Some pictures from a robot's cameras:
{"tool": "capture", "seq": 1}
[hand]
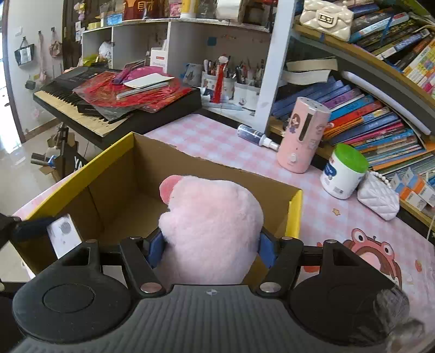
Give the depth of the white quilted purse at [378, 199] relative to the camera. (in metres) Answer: about 0.351 m
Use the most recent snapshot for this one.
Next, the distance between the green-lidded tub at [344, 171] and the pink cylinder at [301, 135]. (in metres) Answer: about 0.119 m
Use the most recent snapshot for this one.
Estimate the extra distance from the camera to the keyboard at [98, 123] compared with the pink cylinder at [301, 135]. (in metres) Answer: about 0.093 m
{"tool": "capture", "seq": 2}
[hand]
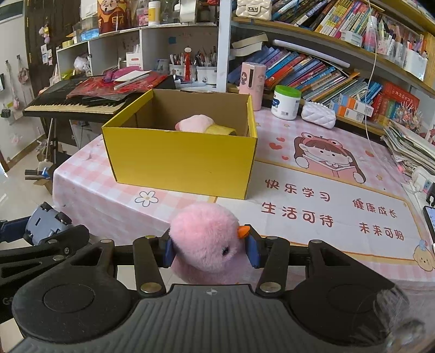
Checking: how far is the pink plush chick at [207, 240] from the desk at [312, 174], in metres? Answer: about 0.382 m
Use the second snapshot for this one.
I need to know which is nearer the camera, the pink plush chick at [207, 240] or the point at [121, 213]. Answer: the pink plush chick at [207, 240]
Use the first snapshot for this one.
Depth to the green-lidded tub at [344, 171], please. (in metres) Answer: about 0.358 m
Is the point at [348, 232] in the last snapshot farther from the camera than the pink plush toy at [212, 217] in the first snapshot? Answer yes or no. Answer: yes
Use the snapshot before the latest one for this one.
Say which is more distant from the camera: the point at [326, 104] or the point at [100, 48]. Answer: the point at [100, 48]
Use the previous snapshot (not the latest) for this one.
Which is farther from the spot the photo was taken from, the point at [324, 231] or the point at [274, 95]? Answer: the point at [274, 95]
